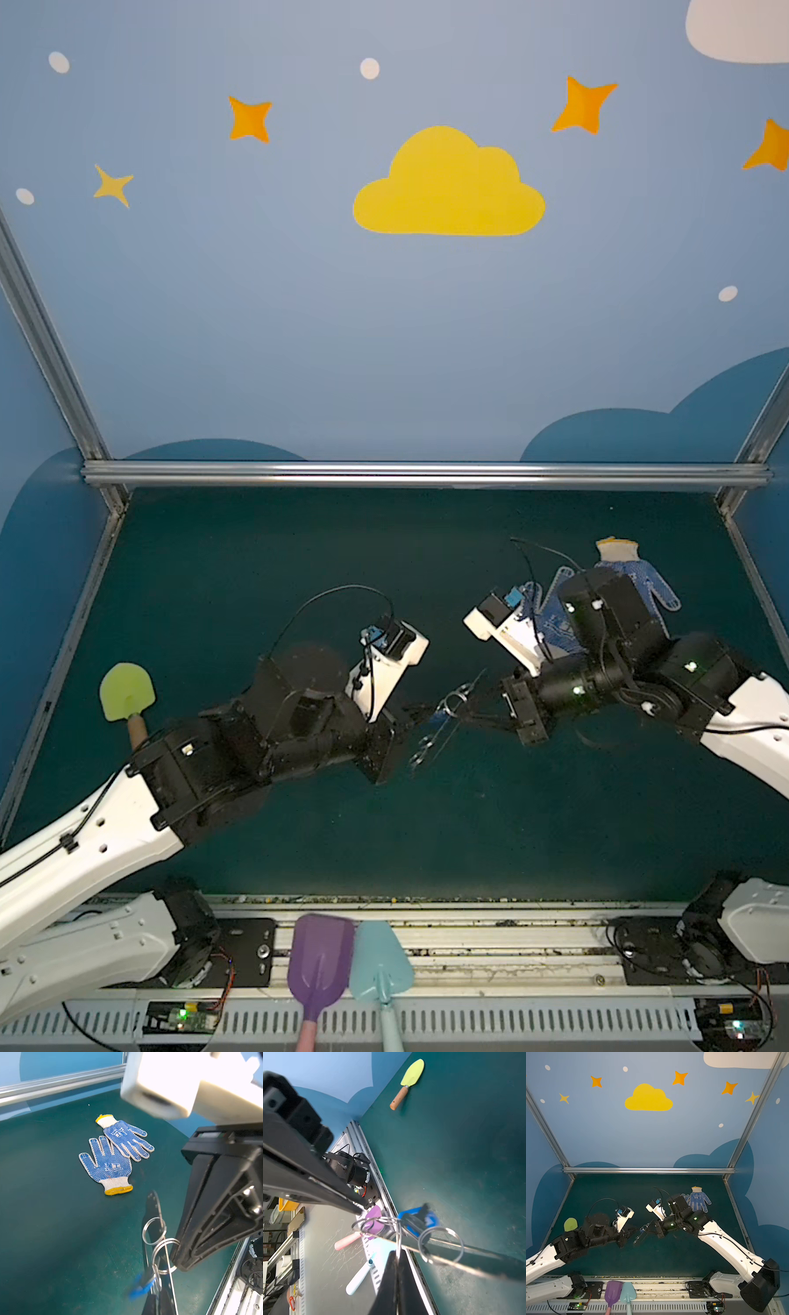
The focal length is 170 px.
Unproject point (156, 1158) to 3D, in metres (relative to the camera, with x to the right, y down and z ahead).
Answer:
(0.087, -0.075, 0.561)

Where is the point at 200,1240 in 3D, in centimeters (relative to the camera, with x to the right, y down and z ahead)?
(4.9, 3.8, 10.9)

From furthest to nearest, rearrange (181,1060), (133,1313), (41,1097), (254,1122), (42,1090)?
1. (41,1097)
2. (42,1090)
3. (133,1313)
4. (254,1122)
5. (181,1060)

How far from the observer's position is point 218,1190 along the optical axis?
10.0cm

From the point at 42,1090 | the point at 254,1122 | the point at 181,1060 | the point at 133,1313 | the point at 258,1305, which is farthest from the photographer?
the point at 42,1090

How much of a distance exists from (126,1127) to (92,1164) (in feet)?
0.669

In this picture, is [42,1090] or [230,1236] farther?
[42,1090]

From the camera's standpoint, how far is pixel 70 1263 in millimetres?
331

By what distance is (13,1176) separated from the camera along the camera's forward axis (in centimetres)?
43.9

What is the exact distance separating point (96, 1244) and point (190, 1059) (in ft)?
1.146

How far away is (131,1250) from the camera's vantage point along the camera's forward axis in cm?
36.0

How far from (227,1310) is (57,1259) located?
36.6 cm

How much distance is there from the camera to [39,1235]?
1.177ft

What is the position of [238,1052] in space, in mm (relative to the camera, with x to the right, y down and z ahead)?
(54, -61, 85)

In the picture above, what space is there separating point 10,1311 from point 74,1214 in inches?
7.38

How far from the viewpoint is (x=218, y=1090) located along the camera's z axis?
7.9 cm

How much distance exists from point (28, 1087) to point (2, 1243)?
37.9 cm

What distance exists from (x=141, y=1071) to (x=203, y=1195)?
0.076 meters

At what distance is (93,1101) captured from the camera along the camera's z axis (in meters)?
0.695

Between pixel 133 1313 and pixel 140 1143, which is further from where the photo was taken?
pixel 140 1143

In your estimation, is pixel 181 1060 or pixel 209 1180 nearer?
pixel 181 1060

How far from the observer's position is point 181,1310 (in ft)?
0.967

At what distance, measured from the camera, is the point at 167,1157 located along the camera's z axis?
57.2 centimetres
